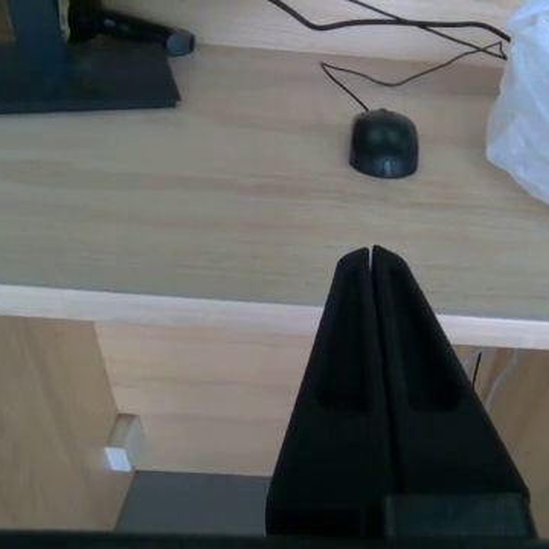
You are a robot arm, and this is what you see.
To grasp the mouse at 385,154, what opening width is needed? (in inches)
1.9
